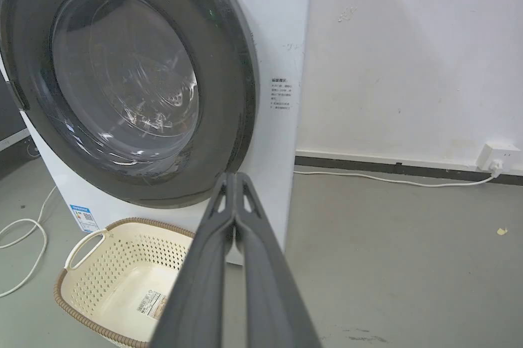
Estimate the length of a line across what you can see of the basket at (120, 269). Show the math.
True size ~ 25.6 cm
Edge pixels: (95, 331), (142, 218)
Size in the image = sqrt((142 - 95)**2 + (331 - 218)**2) = 122 px
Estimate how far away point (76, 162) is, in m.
0.537
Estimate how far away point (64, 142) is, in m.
0.520
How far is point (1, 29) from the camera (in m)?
0.409
